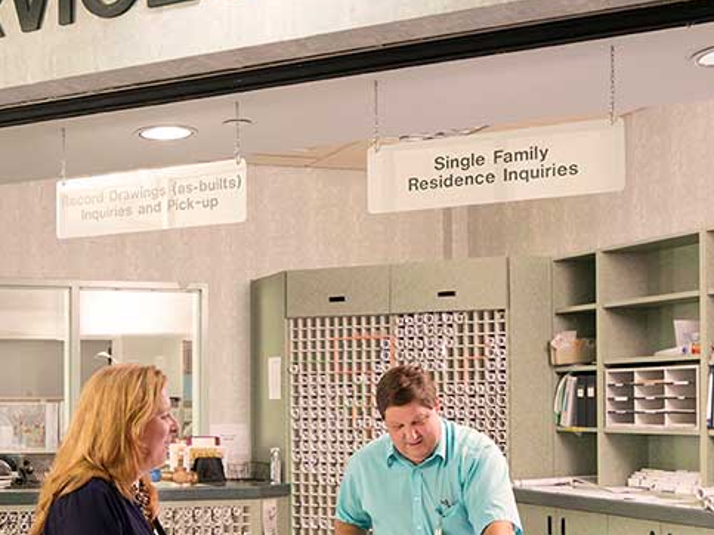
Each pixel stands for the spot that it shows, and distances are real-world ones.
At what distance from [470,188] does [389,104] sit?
0.91m

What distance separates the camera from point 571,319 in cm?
874

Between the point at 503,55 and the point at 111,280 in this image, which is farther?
the point at 111,280

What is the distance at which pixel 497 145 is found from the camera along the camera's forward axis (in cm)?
334

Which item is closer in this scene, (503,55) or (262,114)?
(503,55)

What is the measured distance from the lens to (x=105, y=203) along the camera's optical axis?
3.90 metres

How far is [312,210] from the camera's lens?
33.2 ft

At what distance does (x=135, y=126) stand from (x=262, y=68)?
1.01 meters

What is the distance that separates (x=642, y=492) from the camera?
25.1 ft

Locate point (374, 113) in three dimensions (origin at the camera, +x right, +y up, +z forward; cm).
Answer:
(5, 47, 430)

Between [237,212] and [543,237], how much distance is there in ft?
19.3

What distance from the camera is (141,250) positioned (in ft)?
31.8

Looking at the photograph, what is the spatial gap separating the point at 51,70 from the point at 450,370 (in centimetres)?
557

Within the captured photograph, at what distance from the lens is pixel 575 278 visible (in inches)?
341

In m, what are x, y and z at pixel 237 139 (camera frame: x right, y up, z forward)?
(-0.37, 0.40, 4.30)

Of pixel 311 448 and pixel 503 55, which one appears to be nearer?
pixel 503 55

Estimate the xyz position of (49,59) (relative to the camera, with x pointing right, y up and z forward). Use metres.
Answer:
(-0.80, 0.55, 3.58)

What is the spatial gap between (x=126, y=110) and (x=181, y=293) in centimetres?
608

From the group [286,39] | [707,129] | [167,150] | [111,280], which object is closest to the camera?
[286,39]

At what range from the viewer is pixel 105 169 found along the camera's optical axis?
5236 millimetres

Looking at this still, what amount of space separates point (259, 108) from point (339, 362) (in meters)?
5.10

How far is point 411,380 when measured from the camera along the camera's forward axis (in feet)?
14.6

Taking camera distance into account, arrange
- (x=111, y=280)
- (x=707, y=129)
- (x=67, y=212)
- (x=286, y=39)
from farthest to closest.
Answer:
1. (x=111, y=280)
2. (x=707, y=129)
3. (x=67, y=212)
4. (x=286, y=39)
